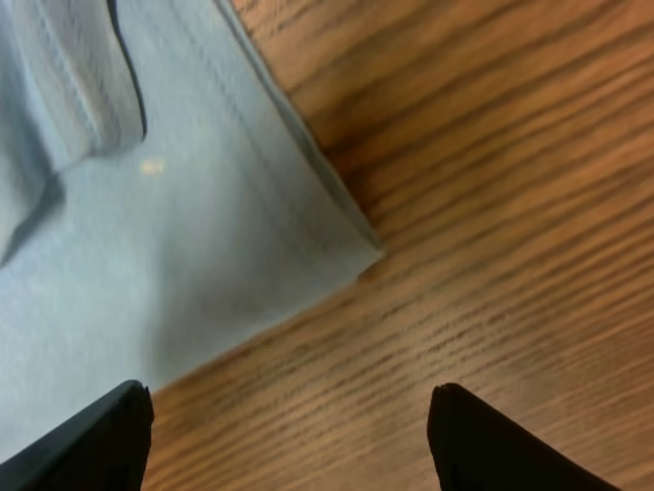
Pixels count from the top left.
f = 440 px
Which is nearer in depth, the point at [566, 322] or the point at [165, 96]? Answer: point at [165, 96]
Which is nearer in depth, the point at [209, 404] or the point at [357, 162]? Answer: point at [357, 162]
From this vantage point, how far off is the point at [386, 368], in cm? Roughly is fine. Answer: 14
